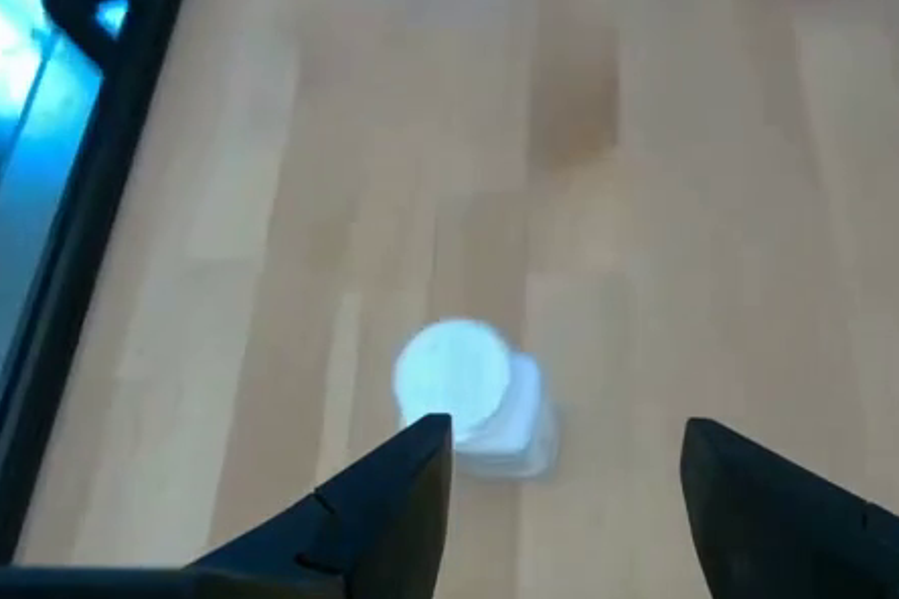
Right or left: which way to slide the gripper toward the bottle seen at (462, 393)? Looks like left.
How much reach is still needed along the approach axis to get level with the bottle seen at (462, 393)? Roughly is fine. Approximately 10 centimeters.
